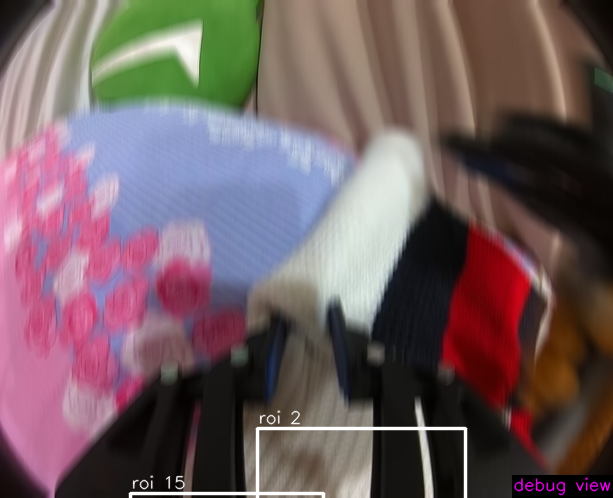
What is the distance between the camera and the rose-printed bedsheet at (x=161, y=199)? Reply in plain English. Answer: About 0.142 m.
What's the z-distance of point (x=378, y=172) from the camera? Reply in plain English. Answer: About 0.155 m from the camera.
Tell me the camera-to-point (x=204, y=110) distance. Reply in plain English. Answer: About 0.235 m from the camera.
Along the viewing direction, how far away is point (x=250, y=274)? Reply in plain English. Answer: About 0.130 m from the camera.
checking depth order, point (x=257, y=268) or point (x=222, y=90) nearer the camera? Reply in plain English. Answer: Should be point (x=257, y=268).
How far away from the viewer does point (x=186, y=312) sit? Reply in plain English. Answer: 0.107 m, roughly.
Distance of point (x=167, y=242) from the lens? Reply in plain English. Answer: Looks like 0.125 m.
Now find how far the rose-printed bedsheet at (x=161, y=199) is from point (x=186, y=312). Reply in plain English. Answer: About 0.085 m, straight-line.
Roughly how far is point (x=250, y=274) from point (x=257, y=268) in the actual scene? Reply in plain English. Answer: Roughly 0.006 m.
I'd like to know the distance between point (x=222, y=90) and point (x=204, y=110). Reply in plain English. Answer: About 0.110 m apart.
